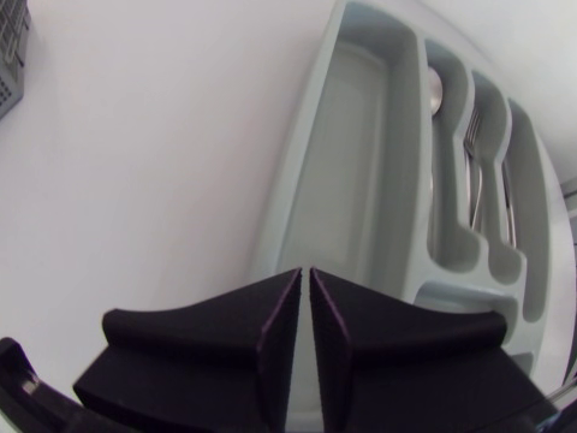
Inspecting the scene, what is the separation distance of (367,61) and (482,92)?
5.42 inches

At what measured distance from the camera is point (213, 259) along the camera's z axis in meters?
0.16

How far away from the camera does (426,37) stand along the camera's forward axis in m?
0.20

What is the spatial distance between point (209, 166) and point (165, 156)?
33 mm

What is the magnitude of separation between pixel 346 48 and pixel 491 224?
227 millimetres

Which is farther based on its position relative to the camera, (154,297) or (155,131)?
(155,131)

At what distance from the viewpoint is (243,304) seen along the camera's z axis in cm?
6.6

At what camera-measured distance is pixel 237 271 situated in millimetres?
165

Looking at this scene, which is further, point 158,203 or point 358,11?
point 358,11

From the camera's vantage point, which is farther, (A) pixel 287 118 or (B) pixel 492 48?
(B) pixel 492 48

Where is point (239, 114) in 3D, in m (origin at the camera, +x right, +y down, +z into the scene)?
(-0.038, -0.077, 0.196)

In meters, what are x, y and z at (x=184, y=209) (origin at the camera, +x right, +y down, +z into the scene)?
(-0.067, -0.004, 0.168)

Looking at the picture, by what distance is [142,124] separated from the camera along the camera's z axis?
0.18 m

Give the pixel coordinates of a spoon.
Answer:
[434, 83]

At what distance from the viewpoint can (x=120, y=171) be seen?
16.4cm

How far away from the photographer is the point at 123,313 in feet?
0.15

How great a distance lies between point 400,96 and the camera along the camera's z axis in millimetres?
208

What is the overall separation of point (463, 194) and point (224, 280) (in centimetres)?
19.0
